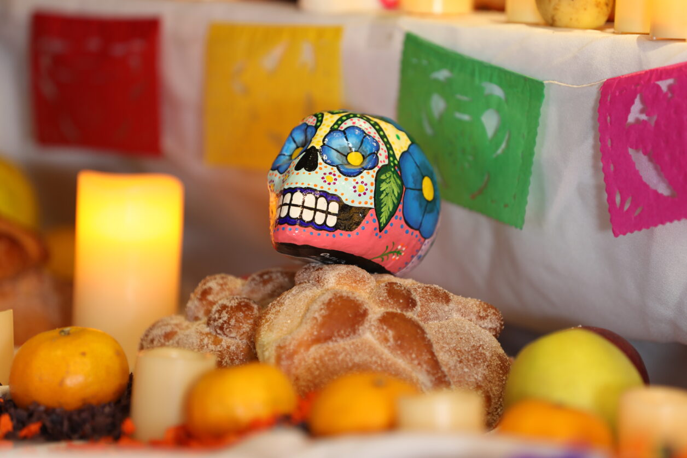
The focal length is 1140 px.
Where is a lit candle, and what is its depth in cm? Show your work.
Position in the image: (127, 253)
Edges: (130, 366), (133, 174)
Apparent size = √((133 - 130)² + (366 - 174)²) = 192 px
Real size ≈ 13.8 cm
Distance = focal length × real size / apparent size = 1140 × 13.8 / 192 = 81.9 cm
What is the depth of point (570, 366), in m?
0.580
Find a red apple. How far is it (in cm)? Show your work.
Position in the image: (623, 348)
Edges: (580, 326), (648, 380)
Apparent size = √((648 - 580)² + (380 - 326)²) = 87 px
Real size ≈ 4.9 cm
Distance = focal length × real size / apparent size = 1140 × 4.9 / 87 = 64.2 cm
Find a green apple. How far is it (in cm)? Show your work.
Position in the image: (573, 372)
Edges: (511, 370), (641, 377)
Apparent size = √((641 - 511)² + (377 - 370)²) = 130 px
Real size ≈ 6.7 cm
Distance = focal length × real size / apparent size = 1140 × 6.7 / 130 = 58.8 cm
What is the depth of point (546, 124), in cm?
70.8
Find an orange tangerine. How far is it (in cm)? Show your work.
Position in the image: (69, 369)
Edges: (10, 375), (126, 363)
Apparent size = √((126 - 10)² + (375 - 363)²) = 117 px
Real size ≈ 6.2 cm
Distance = focal length × real size / apparent size = 1140 × 6.2 / 117 = 60.4 cm
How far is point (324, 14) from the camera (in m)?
0.887
